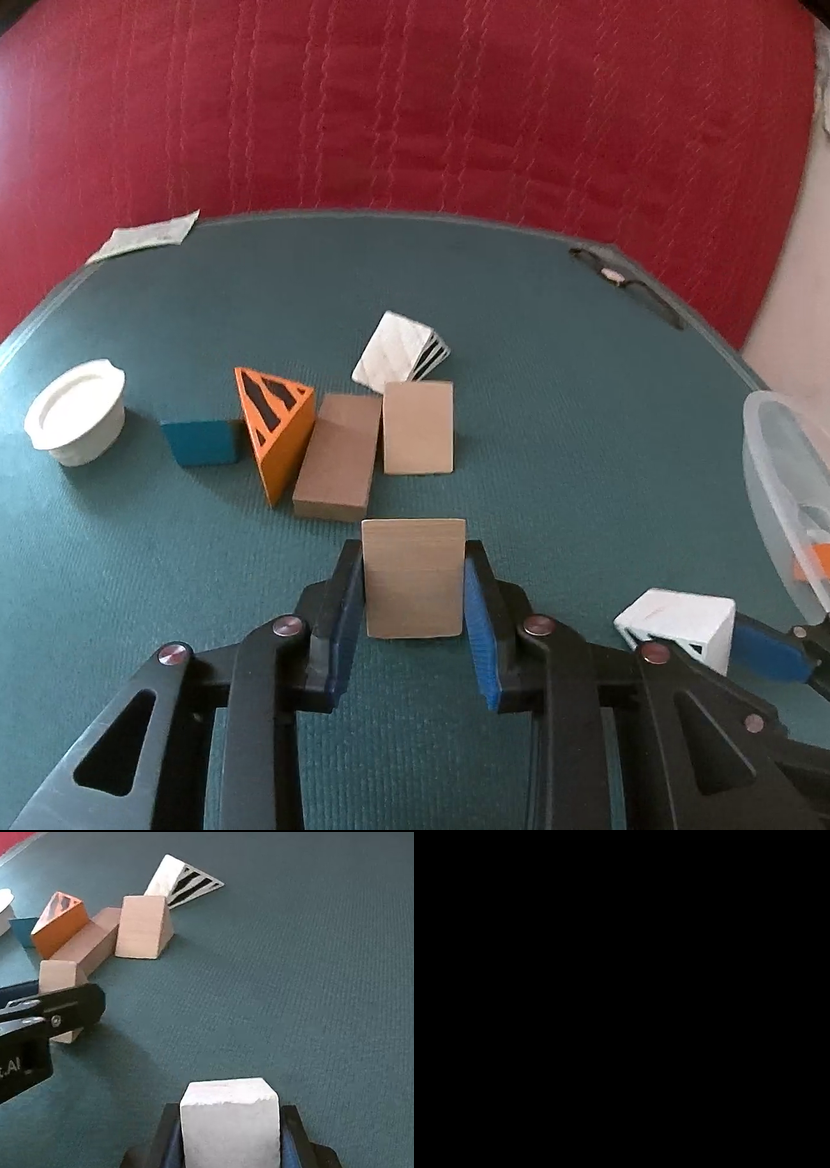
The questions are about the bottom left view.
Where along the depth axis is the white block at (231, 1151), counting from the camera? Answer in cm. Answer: Estimated at 10.0 cm.
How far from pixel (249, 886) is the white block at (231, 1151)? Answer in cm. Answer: It comes to 20.3 cm.
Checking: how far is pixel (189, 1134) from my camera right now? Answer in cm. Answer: Depth: 10.1 cm.
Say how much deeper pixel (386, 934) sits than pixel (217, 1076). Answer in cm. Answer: Around 4.8 cm deeper.
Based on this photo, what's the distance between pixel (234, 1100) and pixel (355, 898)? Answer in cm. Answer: They're about 18.5 cm apart.
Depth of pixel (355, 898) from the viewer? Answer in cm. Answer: I'd say 22.7 cm.
